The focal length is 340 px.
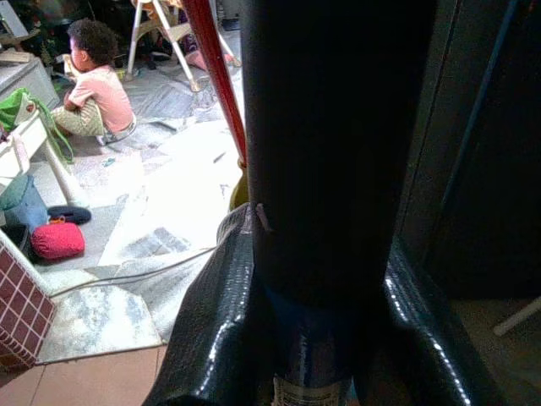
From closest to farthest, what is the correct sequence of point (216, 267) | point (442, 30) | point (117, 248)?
1. point (216, 267)
2. point (442, 30)
3. point (117, 248)

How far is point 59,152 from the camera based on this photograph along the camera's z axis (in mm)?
1194

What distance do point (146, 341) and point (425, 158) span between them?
2.607ft

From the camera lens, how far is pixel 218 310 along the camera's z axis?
5.5 centimetres

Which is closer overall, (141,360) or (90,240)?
(141,360)

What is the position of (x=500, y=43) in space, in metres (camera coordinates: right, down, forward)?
(0.363, -0.245, 0.533)

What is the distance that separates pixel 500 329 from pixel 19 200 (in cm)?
144.0

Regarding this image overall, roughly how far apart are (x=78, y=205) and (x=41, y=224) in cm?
13.5

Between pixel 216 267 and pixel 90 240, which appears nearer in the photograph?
pixel 216 267

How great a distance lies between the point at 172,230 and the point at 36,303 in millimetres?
431

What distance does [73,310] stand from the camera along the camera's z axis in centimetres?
95.9

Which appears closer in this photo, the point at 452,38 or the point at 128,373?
the point at 452,38

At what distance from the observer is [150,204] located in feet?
4.265

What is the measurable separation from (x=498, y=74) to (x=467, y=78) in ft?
0.161

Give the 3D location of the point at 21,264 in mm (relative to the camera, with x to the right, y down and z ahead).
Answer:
(-641, 167, 883)

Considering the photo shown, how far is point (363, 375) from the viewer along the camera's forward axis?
0.210 feet

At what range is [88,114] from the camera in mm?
1567

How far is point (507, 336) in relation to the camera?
0.869m

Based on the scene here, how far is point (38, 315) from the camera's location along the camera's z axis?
2.928ft

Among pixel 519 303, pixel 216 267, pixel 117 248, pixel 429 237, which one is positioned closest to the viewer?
pixel 216 267

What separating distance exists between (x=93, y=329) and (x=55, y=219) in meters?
0.495

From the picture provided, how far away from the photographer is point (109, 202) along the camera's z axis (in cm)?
132.5

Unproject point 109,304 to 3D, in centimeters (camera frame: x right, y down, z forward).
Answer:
(-45.5, 29.7, 97.2)
